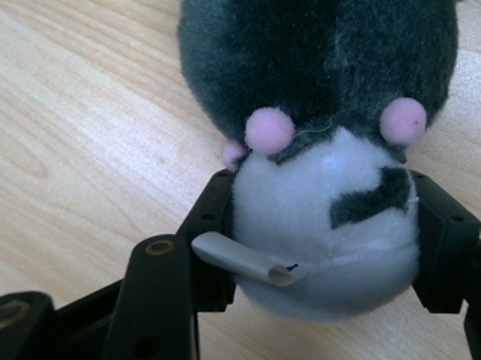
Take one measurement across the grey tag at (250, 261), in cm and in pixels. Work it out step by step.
True size ≈ 2.4 cm
Opposite edges: (193, 241), (298, 279)
Size in the image = √((298 - 193)² + (279 - 241)²) = 112 px
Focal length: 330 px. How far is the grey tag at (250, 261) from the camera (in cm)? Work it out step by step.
Distance = focal length × true size / size in the image = 330 × 2.4 / 112 = 7.1 cm
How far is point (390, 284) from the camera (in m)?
0.07
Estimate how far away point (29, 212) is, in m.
0.13
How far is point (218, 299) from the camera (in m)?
0.08
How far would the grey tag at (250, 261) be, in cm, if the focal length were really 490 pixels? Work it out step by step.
Distance = focal length × true size / size in the image = 490 × 2.4 / 112 = 10.5 cm
